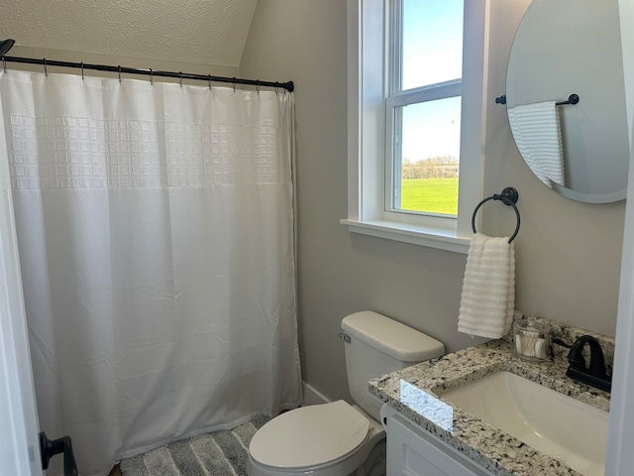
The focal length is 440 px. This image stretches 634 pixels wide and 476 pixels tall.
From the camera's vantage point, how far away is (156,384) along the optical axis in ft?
7.12

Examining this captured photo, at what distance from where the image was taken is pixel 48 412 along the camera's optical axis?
6.38ft

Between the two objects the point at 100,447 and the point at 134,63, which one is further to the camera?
the point at 134,63

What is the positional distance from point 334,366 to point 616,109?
5.54ft

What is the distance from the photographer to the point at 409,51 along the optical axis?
1.79 meters

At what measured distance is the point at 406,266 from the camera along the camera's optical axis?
1.73 m

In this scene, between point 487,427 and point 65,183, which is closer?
point 487,427

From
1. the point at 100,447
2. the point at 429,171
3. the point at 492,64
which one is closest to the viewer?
the point at 492,64

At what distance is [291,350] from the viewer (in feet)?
8.22

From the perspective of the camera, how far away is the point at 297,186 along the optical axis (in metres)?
2.42

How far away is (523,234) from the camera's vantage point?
1290 millimetres

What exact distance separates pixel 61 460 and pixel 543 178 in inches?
90.4

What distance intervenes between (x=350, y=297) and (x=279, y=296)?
19.4 inches

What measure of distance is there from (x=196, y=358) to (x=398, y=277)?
1154 mm

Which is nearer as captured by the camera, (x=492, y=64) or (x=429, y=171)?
(x=492, y=64)

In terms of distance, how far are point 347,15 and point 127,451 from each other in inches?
89.5

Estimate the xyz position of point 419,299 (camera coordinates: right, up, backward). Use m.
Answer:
(0.39, -0.24, -1.68)

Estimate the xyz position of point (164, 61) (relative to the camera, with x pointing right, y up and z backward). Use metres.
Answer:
(-0.95, 1.10, -2.74)

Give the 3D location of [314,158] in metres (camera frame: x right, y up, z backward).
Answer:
(-0.01, 0.41, -2.24)

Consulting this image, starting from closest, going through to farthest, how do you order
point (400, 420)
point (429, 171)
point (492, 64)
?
1. point (400, 420)
2. point (492, 64)
3. point (429, 171)

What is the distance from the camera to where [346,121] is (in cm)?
196

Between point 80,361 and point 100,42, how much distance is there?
1764mm

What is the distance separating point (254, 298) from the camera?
2357mm
